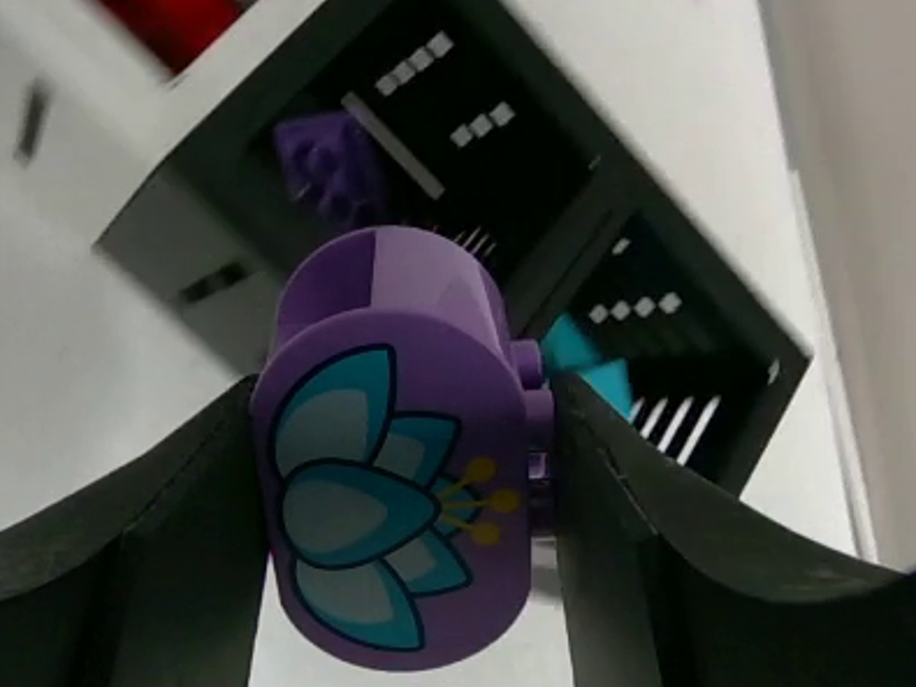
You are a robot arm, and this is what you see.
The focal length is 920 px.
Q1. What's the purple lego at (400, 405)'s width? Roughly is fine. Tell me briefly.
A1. About 4 cm, judging by the image.

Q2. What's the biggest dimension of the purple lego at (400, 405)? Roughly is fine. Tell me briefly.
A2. 7 cm.

